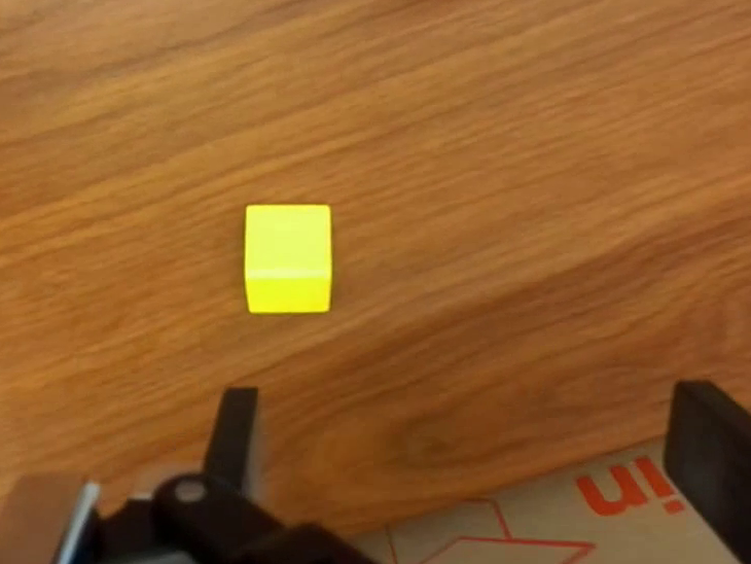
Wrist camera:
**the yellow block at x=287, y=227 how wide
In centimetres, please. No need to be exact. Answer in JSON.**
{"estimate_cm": 3}

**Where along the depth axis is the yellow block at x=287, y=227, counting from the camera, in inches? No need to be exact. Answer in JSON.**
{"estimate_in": 10}

